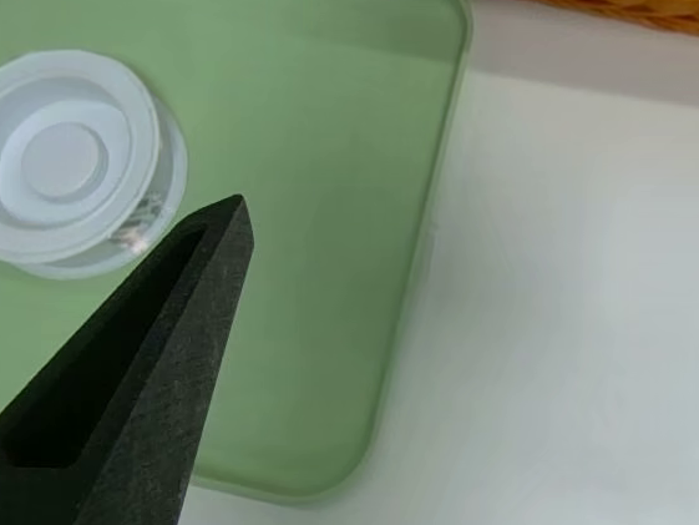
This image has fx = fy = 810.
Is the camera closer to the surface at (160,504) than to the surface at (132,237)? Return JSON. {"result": true}
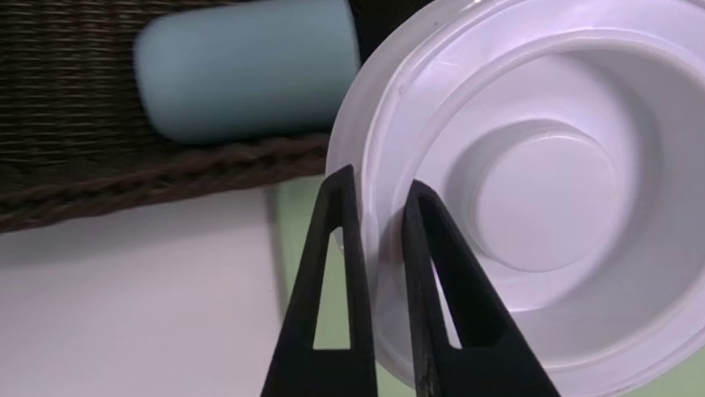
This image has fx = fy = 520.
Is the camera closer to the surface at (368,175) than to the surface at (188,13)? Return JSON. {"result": true}
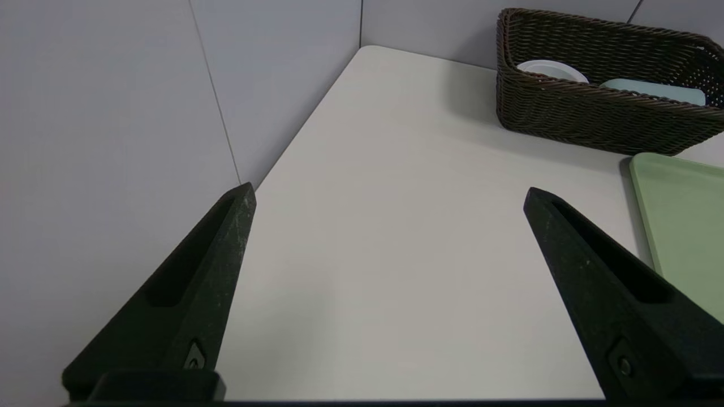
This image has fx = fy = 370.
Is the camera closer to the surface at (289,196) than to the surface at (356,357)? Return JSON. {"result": false}
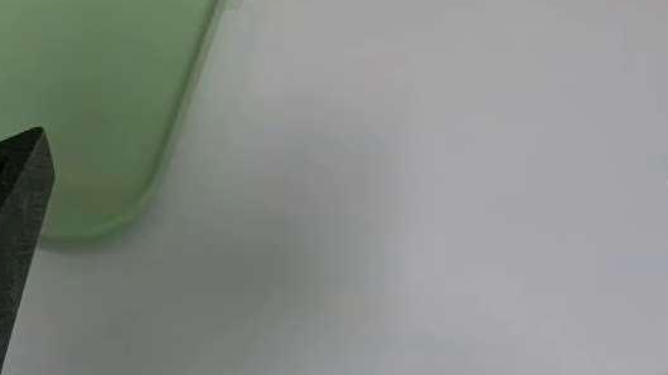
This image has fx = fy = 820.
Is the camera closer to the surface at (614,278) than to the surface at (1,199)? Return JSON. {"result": false}
